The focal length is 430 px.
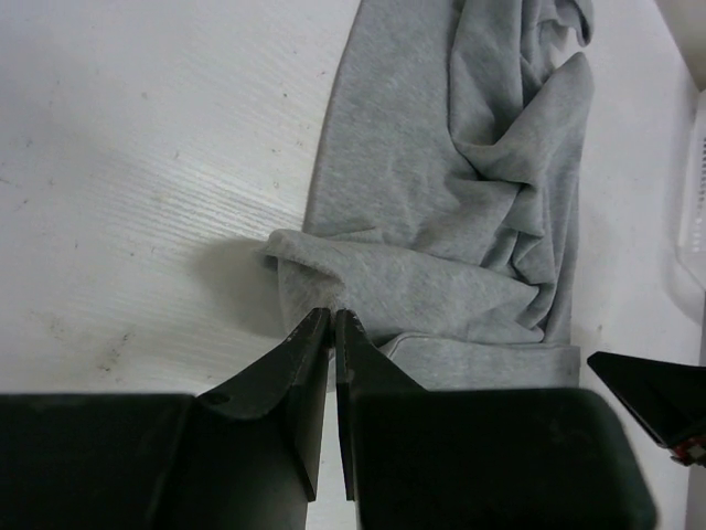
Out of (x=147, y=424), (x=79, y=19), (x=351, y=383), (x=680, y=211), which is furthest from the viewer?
(x=680, y=211)

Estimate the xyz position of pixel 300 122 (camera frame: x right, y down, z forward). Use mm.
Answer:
(-23, -76, 219)

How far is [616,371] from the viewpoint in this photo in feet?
1.113

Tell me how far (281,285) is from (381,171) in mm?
94

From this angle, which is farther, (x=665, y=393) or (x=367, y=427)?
(x=665, y=393)

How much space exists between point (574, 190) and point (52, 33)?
0.367 meters

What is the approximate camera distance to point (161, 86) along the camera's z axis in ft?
0.584

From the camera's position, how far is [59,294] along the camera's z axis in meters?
0.156

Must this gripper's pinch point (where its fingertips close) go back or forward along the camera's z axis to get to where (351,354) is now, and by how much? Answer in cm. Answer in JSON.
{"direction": "back", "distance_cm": 5.0}

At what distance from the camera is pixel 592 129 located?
16.83 inches

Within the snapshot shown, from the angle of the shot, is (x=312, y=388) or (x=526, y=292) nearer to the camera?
(x=312, y=388)

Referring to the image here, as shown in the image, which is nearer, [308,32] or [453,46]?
[308,32]

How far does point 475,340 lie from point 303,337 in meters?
0.211

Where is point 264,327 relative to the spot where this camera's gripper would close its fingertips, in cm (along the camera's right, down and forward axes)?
(-3.4, 1.0, 5.8)

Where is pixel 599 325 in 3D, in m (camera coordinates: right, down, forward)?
(0.263, 0.056, 0.440)

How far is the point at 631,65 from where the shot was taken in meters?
0.489

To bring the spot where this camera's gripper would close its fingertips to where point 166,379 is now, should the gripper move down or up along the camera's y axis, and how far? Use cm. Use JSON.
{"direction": "down", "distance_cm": 2.9}

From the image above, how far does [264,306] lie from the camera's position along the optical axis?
20.7 centimetres

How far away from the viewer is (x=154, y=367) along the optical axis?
6.96 inches

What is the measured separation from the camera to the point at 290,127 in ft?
0.708

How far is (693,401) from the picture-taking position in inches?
12.13

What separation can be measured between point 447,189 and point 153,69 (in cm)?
18.1

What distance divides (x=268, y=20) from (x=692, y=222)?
0.651 m

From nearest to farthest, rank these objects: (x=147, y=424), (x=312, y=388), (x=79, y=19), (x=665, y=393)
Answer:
1. (x=147, y=424)
2. (x=312, y=388)
3. (x=79, y=19)
4. (x=665, y=393)

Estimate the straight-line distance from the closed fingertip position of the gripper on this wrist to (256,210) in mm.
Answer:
80

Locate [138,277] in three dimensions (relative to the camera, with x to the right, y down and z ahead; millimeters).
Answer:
(-83, 3, 173)

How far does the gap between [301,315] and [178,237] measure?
0.065 m
